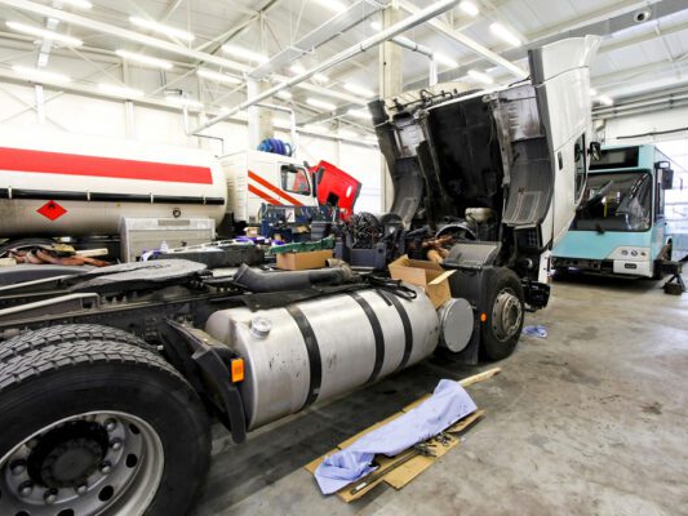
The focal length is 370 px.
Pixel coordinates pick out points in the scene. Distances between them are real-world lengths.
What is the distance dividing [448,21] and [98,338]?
365 inches

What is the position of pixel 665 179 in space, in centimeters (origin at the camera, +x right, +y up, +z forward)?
(551, 134, 633)

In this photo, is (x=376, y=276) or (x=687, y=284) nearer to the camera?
(x=376, y=276)

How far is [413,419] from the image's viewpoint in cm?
211

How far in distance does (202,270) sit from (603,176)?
7.15 m

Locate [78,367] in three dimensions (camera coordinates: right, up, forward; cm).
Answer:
(-82, -34, 115)

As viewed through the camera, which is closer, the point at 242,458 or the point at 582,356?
the point at 242,458

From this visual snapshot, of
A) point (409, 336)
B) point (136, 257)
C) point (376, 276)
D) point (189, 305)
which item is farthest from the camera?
point (136, 257)

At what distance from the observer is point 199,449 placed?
1.36 meters

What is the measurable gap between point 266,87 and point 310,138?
706 cm

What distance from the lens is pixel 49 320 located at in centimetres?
153

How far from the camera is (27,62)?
405 inches

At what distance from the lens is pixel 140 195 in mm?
5468

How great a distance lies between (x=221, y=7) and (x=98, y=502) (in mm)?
10200

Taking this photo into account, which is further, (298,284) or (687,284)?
(687,284)

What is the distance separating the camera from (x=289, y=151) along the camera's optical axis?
8222mm

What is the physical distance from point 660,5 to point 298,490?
8712 mm

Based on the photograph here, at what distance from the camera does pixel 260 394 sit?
1572 mm

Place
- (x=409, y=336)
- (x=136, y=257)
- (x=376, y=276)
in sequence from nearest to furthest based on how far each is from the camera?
1. (x=409, y=336)
2. (x=376, y=276)
3. (x=136, y=257)

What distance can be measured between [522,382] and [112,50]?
43.9ft

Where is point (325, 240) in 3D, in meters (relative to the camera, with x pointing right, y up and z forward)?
(-0.17, 0.16, 3.46)

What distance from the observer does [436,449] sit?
1.94 meters

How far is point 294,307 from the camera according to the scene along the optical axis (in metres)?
1.92
